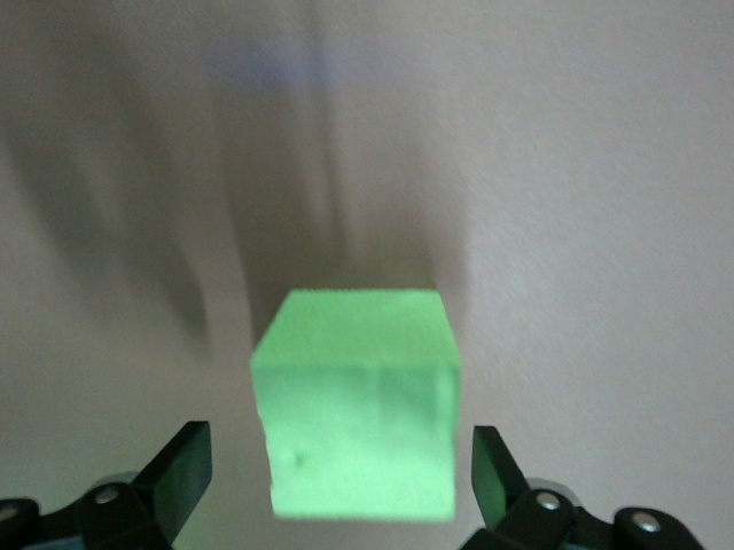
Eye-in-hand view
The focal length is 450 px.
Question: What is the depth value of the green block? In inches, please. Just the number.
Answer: 5.0

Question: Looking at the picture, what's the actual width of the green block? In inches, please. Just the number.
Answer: 2.3

